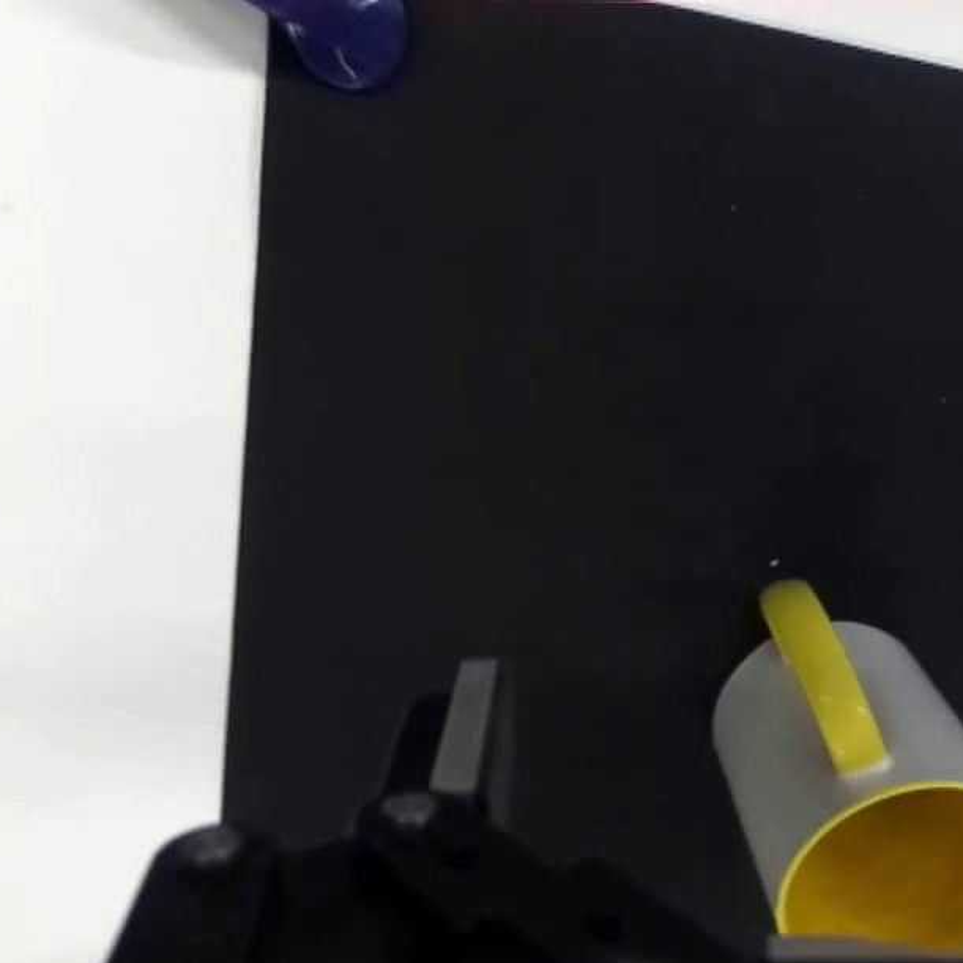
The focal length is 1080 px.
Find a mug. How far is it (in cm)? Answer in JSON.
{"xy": [842, 732], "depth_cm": 30.4}
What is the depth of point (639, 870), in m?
0.432
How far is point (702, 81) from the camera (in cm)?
30.3
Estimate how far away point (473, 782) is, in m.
0.122
